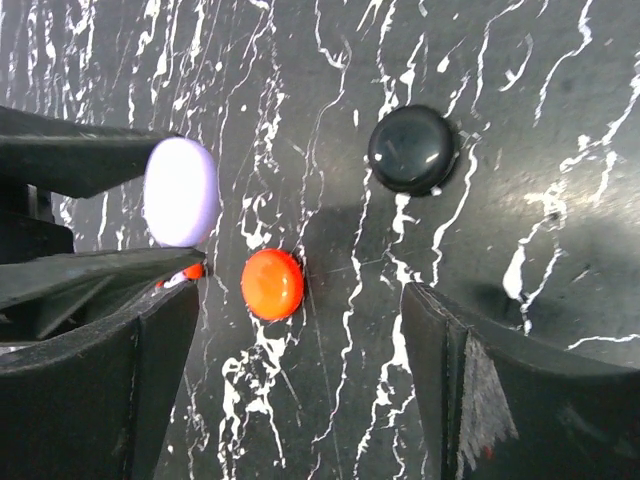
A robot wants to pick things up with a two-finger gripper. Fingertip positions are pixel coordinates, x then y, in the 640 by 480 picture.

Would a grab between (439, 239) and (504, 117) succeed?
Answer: No

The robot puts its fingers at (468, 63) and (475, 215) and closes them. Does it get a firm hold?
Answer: No

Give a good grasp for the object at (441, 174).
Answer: [[386, 207], [446, 93]]

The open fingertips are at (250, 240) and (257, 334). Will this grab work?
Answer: No

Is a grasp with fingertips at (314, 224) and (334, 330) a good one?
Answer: No

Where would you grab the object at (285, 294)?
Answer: [[273, 234], [287, 333]]

